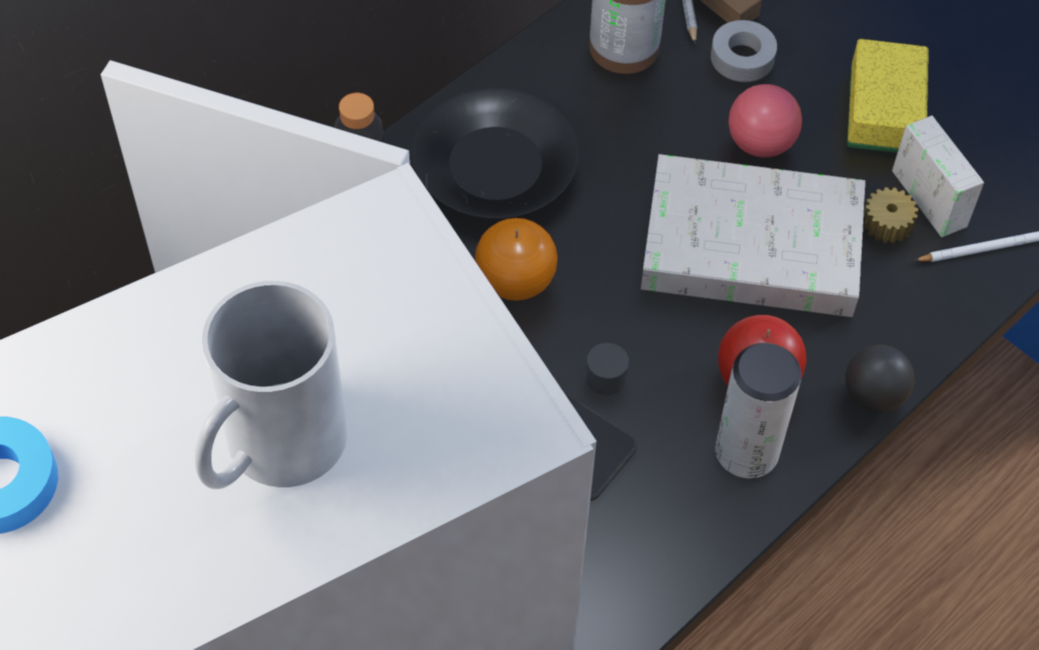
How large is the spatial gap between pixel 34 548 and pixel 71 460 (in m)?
0.06

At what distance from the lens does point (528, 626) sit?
127.6 cm

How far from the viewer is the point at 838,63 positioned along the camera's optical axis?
1.72 metres

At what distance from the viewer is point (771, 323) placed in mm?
1474

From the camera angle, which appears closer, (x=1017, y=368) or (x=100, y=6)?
(x=100, y=6)

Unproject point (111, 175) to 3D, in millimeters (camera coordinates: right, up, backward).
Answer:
(-429, 157, -1866)

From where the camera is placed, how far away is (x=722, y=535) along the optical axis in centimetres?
144.0

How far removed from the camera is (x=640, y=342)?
154.0 cm

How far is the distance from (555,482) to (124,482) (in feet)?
0.87

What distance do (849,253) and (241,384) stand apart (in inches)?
28.64

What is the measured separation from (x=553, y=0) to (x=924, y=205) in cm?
83.1

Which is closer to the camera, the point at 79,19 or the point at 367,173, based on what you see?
the point at 367,173

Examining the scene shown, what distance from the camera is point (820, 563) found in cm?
220.9

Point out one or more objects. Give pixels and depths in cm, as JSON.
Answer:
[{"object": "book", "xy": [755, 236], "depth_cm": 156.5}]

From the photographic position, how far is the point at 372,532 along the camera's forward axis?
106.5 cm

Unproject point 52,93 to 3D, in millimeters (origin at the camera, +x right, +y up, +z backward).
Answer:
(-452, 224, -1717)

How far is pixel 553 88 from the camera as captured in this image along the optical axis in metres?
1.70

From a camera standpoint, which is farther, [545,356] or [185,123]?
[545,356]
